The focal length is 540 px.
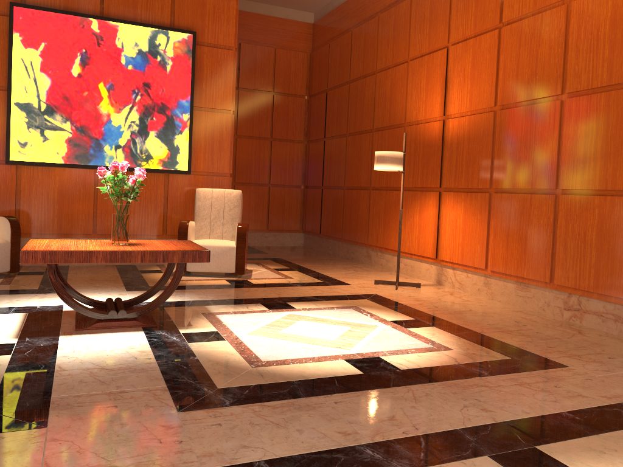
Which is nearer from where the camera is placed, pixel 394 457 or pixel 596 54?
pixel 394 457

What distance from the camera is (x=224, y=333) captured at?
11.8 ft

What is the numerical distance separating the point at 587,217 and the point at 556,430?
244cm

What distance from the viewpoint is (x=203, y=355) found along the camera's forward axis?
3.11 m

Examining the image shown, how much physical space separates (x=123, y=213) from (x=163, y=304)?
0.95 metres

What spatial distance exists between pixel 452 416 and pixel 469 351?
43.9 inches

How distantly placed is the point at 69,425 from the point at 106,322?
4.91ft

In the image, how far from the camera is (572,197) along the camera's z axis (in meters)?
4.41

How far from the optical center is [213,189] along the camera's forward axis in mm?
6344

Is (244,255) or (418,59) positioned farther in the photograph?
(418,59)

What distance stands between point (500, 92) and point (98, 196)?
4548 mm

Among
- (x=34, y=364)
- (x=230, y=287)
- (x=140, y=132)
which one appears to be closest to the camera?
(x=34, y=364)

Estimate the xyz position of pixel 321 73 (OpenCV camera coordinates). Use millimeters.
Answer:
(170, -2348, 9123)

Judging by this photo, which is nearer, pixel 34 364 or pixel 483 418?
pixel 483 418

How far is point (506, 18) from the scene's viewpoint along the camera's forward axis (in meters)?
5.15

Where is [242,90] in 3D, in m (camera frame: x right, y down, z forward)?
(-1.17, -2.07, 9.16)

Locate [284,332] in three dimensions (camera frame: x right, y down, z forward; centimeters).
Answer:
(-19, 83, 368)

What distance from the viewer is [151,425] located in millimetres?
2161

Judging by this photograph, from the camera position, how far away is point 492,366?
315 cm

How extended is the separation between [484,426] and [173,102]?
5.33 metres

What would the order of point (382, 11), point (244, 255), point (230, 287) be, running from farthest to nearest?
point (382, 11) > point (244, 255) > point (230, 287)

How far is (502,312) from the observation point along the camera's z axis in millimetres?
4688

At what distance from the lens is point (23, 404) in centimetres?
232
